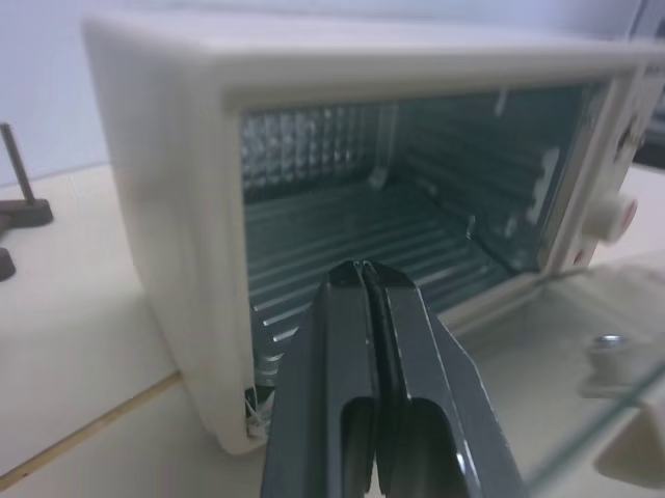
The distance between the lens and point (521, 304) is 321 millimeters.
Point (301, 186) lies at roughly 389 millimeters from the camera.
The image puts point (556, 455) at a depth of 218 millimeters.
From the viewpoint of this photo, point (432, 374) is 62 millimeters away.
